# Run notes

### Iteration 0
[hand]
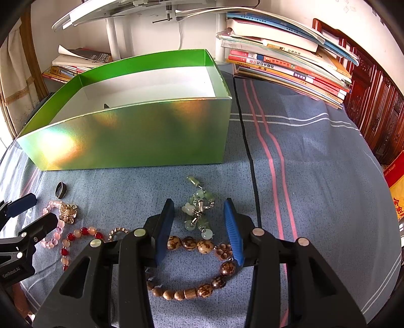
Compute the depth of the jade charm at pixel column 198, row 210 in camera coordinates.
12 cm, roughly.

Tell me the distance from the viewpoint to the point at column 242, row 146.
18 cm from the camera.


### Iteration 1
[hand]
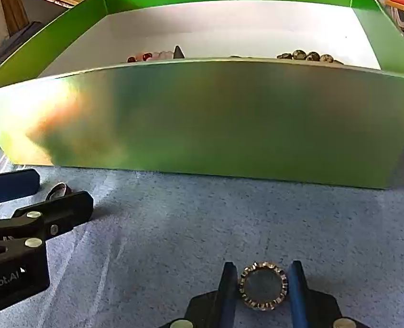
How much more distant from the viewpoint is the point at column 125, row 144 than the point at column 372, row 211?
3 cm more distance.

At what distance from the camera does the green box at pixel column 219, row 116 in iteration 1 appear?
13 cm or so.

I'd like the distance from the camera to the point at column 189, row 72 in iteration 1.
12 cm from the camera.

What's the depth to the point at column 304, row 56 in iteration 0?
It's roughly 19 cm from the lens.

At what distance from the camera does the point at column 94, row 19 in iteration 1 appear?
I'd estimate 29 cm.

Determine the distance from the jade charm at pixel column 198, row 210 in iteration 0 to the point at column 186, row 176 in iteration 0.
Just about 4 cm.

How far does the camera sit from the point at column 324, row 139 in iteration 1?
The point at column 324, row 139 in iteration 1 sits about 13 cm away.

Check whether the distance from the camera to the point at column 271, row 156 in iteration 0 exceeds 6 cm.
yes

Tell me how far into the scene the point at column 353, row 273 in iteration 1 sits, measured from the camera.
I'd estimate 12 cm.

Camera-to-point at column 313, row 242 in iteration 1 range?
Roughly 13 cm from the viewpoint.

